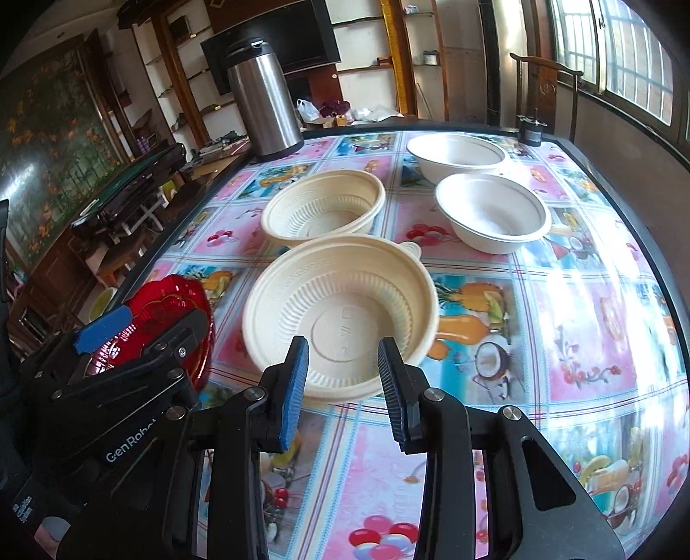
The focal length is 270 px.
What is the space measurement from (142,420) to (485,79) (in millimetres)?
2572

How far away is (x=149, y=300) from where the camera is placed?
26.7 cm

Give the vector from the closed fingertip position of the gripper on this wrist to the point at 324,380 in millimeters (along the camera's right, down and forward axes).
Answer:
(-15, 41, 70)

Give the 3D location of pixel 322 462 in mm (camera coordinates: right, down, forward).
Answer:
(-14, 128, 157)

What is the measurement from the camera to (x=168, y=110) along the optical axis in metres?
2.056

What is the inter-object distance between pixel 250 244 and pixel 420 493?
338 mm

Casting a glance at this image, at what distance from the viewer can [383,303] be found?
0.764ft

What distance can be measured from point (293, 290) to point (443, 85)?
2233 millimetres

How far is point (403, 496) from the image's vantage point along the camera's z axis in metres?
0.130

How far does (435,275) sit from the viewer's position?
24.6 centimetres

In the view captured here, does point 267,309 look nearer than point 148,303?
Yes

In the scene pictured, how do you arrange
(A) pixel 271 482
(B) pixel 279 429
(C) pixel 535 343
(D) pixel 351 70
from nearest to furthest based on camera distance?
(B) pixel 279 429
(A) pixel 271 482
(C) pixel 535 343
(D) pixel 351 70

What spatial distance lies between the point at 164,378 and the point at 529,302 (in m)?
0.272

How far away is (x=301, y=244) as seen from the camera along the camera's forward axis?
235 mm

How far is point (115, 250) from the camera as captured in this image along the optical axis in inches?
47.22

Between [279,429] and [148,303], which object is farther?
[148,303]

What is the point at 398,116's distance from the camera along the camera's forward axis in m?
1.756

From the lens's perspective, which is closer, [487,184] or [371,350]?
[371,350]

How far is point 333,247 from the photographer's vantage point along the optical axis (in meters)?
0.233

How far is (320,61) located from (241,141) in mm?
1136

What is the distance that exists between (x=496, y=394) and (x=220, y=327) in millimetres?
265

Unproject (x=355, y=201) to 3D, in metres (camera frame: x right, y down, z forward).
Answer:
(0.017, -0.104, 0.335)

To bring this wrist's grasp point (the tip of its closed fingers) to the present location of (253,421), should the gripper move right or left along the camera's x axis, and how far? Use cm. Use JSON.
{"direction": "left", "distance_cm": 2.8}

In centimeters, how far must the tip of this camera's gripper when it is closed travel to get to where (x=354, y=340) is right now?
9.0

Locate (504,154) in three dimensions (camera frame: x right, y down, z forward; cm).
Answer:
(22.9, -18.0, 29.2)

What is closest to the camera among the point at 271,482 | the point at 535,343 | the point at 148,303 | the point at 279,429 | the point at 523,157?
the point at 279,429

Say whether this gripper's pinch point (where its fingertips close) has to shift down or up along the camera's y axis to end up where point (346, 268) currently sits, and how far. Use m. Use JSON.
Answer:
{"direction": "up", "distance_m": 0.048}
